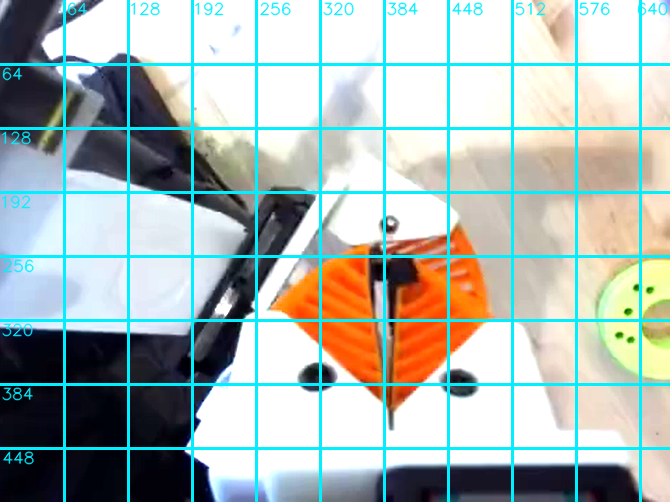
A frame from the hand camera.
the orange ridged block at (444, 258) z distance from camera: 24.0 centimetres
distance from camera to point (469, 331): 16.0 centimetres
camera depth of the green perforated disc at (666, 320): 36.7 centimetres
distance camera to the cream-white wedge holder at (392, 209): 23.2 centimetres
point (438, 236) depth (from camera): 23.4 centimetres
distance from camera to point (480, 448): 10.1 centimetres
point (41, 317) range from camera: 17.8 centimetres
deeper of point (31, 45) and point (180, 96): point (180, 96)
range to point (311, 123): 41.2 centimetres
